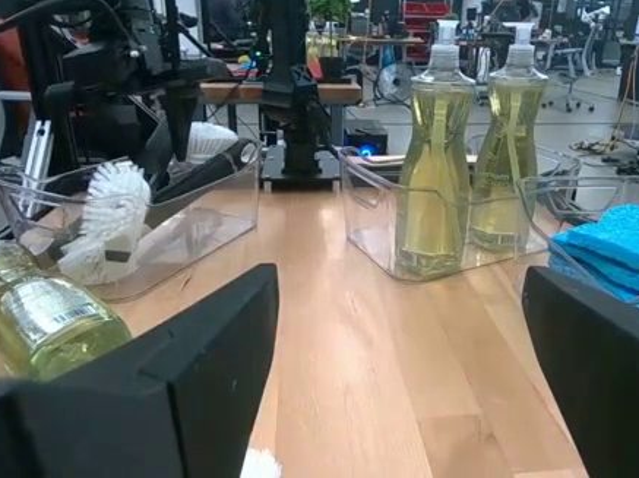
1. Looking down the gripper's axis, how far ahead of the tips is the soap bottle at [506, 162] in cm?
41.4
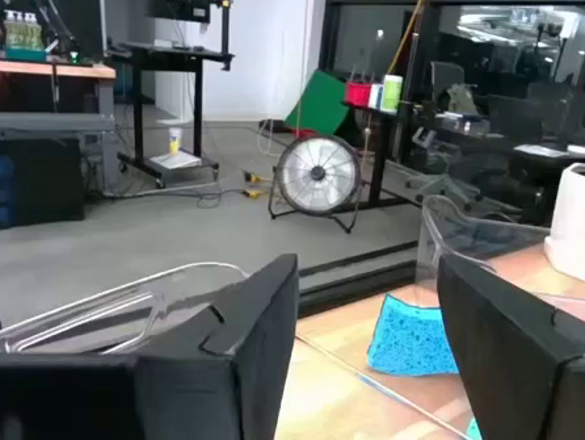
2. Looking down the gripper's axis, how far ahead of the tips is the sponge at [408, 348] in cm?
18.6
